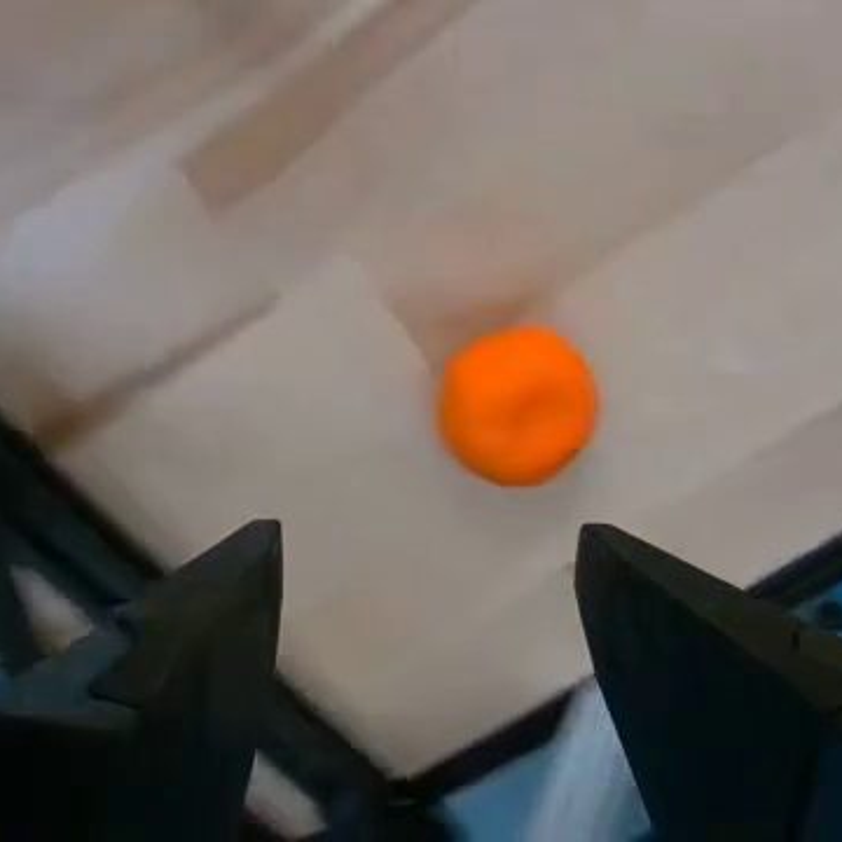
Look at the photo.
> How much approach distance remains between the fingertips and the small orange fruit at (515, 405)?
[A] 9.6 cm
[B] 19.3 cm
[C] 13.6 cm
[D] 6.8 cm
[A] 9.6 cm
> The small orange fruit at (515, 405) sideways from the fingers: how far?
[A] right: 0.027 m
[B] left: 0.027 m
[A] right: 0.027 m
